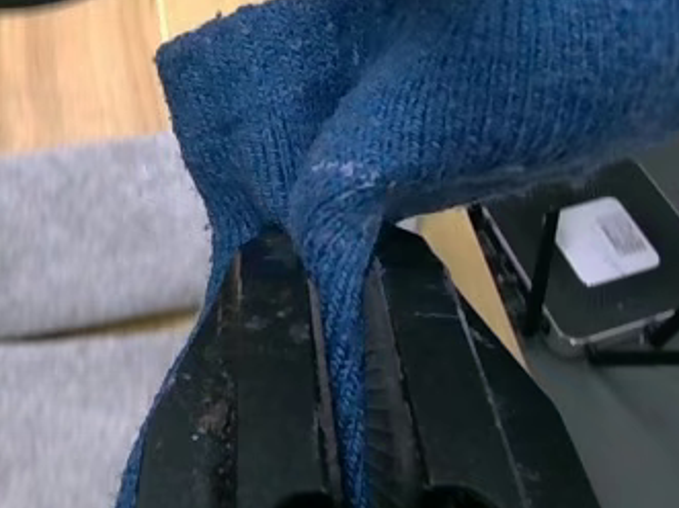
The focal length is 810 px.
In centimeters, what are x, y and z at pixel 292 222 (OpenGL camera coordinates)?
(-0.5, 0.4, -8.8)

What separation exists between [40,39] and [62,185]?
0.285ft

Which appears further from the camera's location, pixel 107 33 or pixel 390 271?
pixel 107 33

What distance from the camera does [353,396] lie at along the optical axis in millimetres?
73

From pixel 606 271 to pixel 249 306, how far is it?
38.49 inches

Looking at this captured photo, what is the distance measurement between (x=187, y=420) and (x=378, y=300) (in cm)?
2.0

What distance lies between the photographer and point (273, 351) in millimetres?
70

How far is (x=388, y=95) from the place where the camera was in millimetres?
90

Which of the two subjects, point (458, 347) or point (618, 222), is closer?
point (458, 347)

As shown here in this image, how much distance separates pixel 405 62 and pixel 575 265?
0.95 m

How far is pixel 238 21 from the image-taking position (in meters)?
0.11

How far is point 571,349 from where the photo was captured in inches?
38.43

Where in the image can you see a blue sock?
(501, 62)

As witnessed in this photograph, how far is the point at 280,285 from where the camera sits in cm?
7.8

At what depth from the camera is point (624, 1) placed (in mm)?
80

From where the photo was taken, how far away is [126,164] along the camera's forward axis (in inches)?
10.82

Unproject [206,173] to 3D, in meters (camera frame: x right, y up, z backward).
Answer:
(-0.020, 0.012, -0.116)

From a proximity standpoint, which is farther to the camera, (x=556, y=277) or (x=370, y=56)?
(x=556, y=277)
